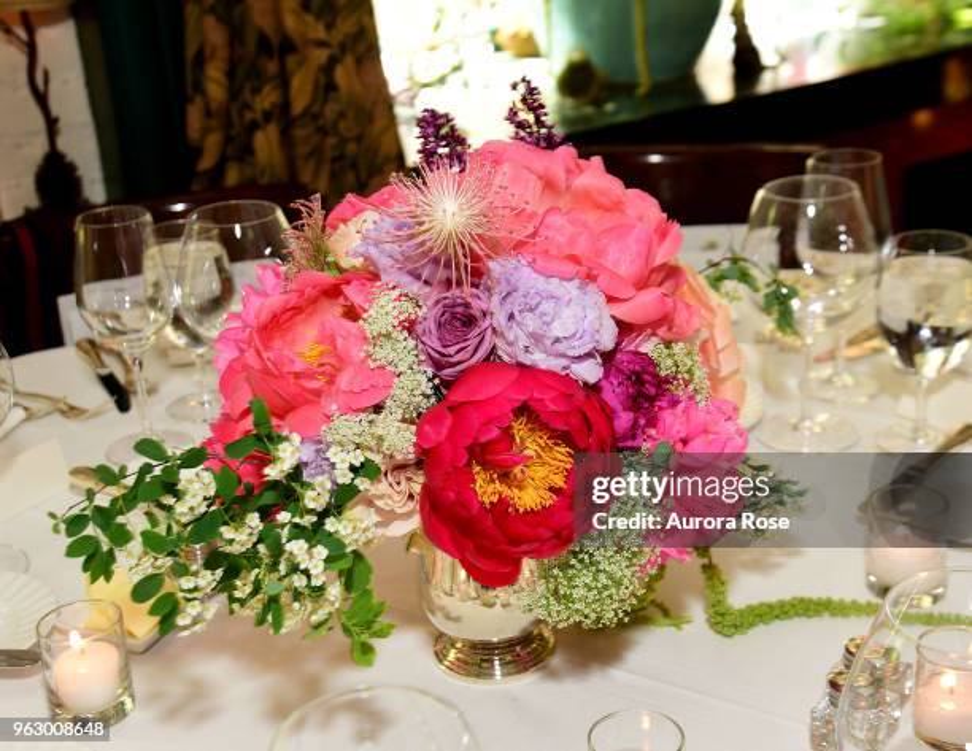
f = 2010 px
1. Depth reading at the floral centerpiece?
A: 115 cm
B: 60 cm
A
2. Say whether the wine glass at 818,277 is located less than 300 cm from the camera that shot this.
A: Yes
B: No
A
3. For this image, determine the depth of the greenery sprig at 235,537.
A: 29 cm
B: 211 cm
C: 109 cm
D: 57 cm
C
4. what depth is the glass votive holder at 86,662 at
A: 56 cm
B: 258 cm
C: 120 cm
C
